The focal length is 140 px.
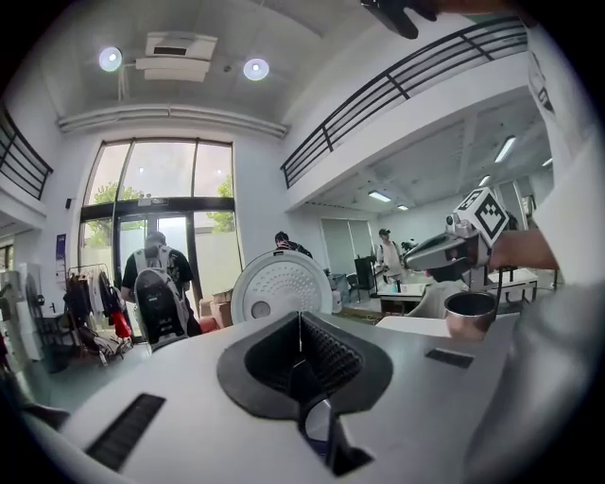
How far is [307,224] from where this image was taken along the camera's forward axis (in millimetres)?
3882

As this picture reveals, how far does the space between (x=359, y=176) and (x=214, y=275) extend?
3652mm

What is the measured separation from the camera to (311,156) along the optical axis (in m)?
2.841

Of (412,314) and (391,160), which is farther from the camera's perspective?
(391,160)

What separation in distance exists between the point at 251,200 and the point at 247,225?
607 millimetres

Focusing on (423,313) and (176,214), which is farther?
(176,214)

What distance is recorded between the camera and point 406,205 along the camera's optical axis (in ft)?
15.372

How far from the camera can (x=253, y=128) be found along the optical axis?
3188 millimetres

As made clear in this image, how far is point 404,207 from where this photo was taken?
463.8 centimetres

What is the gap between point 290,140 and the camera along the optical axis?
347.3 cm

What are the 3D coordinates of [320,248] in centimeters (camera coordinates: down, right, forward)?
(19.9, 65.1, 402.0)

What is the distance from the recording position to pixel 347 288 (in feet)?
11.766

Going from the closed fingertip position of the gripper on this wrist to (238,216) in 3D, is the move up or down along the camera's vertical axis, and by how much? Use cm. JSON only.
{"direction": "up", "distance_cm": 56.8}

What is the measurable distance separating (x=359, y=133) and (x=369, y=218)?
488.6cm

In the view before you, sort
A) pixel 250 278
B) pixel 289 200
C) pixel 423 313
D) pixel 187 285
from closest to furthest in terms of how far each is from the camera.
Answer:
pixel 250 278 → pixel 423 313 → pixel 187 285 → pixel 289 200

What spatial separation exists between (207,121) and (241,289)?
428.0 centimetres

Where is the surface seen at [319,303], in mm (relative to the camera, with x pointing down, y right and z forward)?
(178, 59, 382)

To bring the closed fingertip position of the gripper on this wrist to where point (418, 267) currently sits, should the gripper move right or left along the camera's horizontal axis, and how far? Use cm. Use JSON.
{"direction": "right", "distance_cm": 19.1}

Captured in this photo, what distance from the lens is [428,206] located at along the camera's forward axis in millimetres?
4115

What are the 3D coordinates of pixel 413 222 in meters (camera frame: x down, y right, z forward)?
(-0.722, 4.474, 4.615)

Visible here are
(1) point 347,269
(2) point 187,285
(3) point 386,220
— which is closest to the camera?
(2) point 187,285

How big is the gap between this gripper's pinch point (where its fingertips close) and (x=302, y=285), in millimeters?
278

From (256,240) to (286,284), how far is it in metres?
2.766

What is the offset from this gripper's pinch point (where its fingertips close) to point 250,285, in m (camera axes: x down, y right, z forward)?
(0.052, -0.121, 0.214)

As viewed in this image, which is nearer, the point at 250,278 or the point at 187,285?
the point at 250,278

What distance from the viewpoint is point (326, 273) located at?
3870 millimetres

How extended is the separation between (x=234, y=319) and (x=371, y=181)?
3696 millimetres
